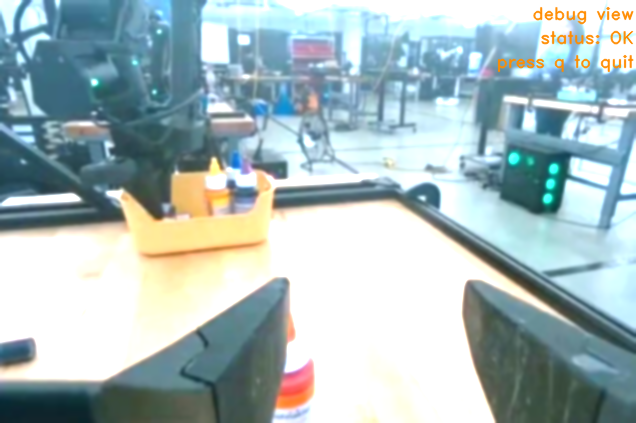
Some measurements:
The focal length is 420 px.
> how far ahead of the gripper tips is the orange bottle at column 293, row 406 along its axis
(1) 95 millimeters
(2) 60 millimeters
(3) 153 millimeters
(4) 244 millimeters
1
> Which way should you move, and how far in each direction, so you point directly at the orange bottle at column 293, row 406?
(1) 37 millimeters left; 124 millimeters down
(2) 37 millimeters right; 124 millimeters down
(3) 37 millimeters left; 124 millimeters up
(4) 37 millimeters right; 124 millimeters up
1
